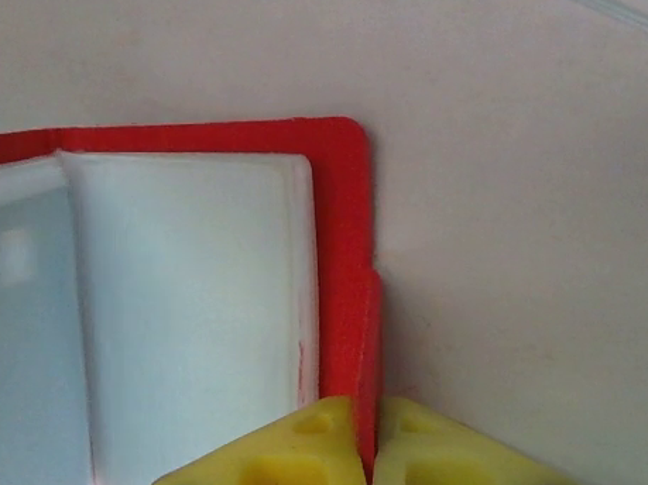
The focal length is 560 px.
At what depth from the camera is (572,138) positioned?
88mm

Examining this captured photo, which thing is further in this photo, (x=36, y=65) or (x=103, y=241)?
(x=36, y=65)

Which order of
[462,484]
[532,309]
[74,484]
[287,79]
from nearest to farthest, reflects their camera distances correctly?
[462,484]
[532,309]
[287,79]
[74,484]

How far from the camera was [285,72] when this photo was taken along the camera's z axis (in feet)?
0.384

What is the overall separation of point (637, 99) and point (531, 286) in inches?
1.38

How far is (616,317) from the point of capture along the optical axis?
8.8cm

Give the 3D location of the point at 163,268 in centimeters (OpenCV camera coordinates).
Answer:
(-3.7, 0.6, 13.0)

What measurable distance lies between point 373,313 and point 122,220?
0.065m

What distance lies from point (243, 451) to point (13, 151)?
9.9 centimetres

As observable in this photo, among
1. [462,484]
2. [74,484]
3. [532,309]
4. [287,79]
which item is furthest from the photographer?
[74,484]

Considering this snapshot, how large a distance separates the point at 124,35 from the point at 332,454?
0.117 m

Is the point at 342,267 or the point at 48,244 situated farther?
the point at 48,244

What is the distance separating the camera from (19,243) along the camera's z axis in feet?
0.411

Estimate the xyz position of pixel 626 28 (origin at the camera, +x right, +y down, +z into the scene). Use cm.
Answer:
(4.7, -3.3, 8.2)

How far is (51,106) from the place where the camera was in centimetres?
16.0

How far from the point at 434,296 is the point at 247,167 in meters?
0.046

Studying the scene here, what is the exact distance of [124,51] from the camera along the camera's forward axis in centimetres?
14.2

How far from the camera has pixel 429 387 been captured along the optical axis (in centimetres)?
10.8

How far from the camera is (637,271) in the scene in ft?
0.281

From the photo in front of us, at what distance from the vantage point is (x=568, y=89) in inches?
3.46

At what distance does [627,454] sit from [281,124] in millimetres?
89

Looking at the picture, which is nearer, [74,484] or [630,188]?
[630,188]

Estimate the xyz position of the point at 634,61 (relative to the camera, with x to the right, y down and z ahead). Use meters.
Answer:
(0.048, -0.028, 0.082)
